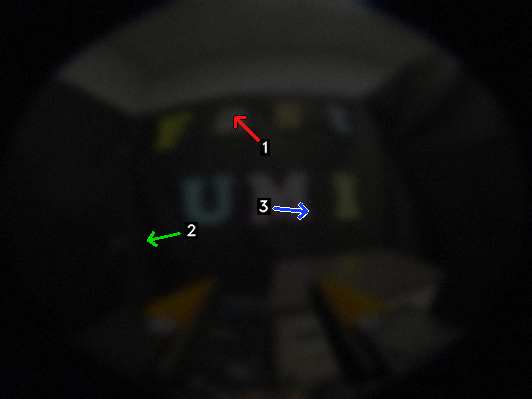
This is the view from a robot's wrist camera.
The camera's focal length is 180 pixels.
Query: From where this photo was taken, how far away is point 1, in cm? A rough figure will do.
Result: 111
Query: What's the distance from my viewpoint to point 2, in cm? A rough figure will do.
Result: 94
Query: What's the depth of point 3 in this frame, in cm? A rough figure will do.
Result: 101
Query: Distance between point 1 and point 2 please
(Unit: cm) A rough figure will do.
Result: 107
